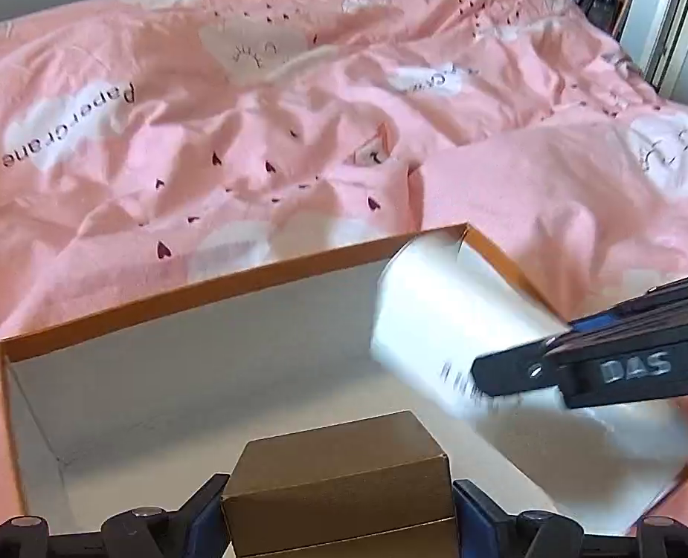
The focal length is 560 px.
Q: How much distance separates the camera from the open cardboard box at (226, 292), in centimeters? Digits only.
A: 29.7
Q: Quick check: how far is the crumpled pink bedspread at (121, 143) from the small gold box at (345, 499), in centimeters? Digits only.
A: 54.2
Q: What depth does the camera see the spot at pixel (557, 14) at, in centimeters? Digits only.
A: 111.0
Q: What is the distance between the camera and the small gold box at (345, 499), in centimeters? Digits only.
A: 12.3
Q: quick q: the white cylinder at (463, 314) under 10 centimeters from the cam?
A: nope
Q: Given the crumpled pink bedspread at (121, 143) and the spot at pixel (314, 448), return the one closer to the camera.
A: spot at pixel (314, 448)
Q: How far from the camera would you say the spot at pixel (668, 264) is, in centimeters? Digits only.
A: 41.7
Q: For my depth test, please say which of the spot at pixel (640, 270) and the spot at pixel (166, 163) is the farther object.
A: spot at pixel (166, 163)
